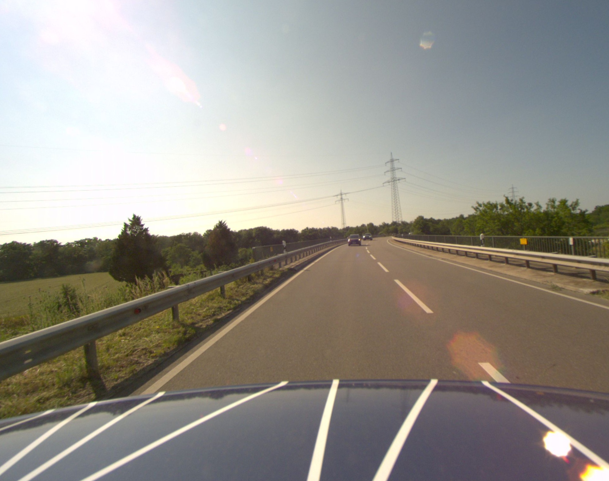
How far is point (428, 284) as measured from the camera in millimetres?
8700

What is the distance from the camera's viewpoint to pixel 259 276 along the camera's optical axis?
10730 millimetres

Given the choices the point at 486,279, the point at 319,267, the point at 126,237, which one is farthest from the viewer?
the point at 126,237

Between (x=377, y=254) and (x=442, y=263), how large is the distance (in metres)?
7.98

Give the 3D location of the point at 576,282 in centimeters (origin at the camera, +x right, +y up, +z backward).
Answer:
(736, -115, -711)

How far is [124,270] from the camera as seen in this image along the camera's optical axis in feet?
179

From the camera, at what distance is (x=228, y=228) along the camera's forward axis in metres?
66.7

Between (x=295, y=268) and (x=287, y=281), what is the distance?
3.44 meters

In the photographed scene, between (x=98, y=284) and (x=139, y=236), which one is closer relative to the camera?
(x=139, y=236)

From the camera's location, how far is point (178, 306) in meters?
5.27

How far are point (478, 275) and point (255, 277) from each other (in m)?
7.96

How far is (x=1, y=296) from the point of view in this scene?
73.7m

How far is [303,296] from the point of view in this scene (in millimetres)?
7962

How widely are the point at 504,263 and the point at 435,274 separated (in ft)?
12.0

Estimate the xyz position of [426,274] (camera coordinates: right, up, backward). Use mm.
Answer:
(4762, -1304, -10850)

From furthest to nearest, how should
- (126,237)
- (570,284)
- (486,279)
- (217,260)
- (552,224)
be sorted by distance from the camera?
1. (217,260)
2. (126,237)
3. (552,224)
4. (486,279)
5. (570,284)

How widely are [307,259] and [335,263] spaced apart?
12.4 feet

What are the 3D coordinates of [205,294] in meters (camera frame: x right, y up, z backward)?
(-1.98, -1.09, -6.21)

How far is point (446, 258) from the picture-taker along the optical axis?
1569cm

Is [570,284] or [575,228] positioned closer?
[570,284]

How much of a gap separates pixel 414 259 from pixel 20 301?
73.0 metres

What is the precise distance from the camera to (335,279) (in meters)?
10.4

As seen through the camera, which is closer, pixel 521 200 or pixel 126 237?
pixel 521 200
